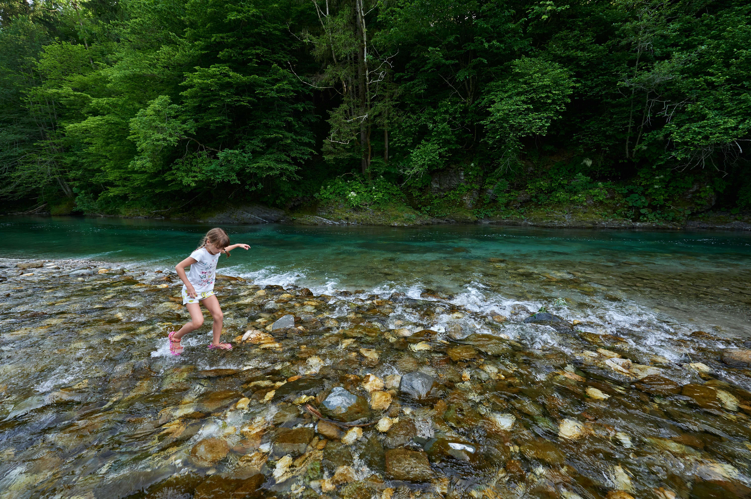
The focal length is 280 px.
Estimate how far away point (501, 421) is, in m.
2.30
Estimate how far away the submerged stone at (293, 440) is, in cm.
205.1
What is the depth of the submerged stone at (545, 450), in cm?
199.7
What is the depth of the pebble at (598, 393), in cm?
259.2
